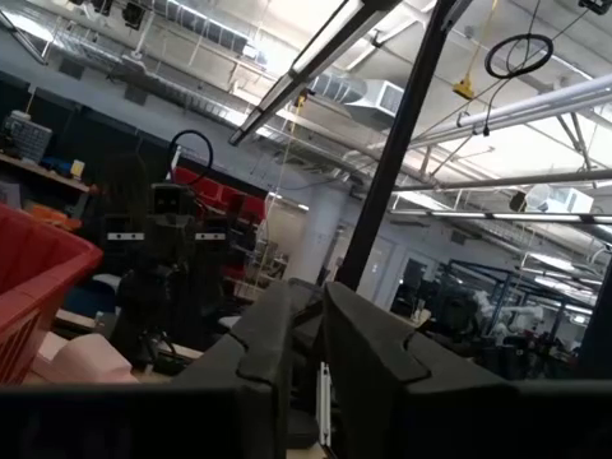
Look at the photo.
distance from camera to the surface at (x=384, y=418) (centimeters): 6.7
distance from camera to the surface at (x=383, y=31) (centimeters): 352.0
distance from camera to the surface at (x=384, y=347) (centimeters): 7.0
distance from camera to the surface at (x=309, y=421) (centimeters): 73.2
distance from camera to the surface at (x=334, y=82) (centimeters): 394.8
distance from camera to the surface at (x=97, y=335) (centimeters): 61.0
